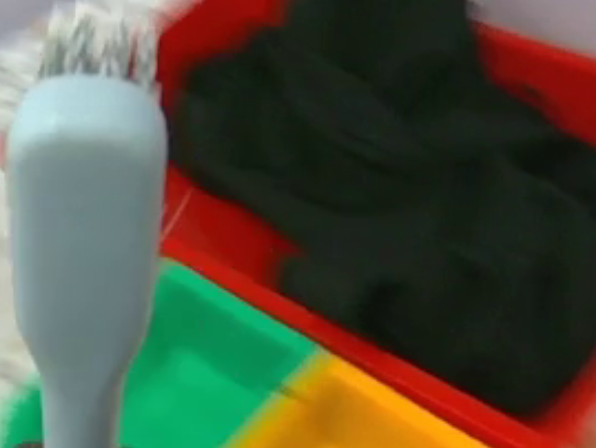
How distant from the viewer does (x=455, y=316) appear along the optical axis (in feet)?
1.90

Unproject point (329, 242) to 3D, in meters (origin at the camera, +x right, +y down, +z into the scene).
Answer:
(0.017, 0.013, 0.622)

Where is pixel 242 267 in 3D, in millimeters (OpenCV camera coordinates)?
(-41, 31, 688)

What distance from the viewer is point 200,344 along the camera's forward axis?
62.3 cm

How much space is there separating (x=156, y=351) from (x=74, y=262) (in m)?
0.55

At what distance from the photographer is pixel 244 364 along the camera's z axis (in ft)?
1.97

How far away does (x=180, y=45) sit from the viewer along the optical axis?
79.9 centimetres

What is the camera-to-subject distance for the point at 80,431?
9.3 centimetres

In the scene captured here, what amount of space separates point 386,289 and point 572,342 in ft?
0.35

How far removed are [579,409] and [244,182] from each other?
0.897 feet

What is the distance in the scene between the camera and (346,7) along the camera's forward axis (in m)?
0.71

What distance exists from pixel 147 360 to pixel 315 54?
243mm

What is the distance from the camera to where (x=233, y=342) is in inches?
23.27

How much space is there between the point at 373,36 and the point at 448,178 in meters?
0.12

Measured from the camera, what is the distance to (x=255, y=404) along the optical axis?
61.0cm

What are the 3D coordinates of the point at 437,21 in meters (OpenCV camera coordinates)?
(0.087, -0.132, 0.693)

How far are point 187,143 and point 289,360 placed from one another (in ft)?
0.74

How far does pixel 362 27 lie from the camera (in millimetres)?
710
